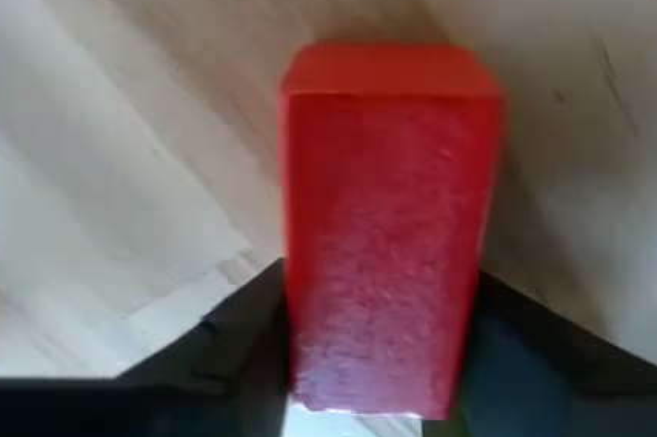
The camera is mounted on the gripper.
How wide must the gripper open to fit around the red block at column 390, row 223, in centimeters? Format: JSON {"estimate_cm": 3.0}
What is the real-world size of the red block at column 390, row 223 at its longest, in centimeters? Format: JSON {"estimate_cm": 6.8}
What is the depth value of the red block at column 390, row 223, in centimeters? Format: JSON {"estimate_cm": 7.5}
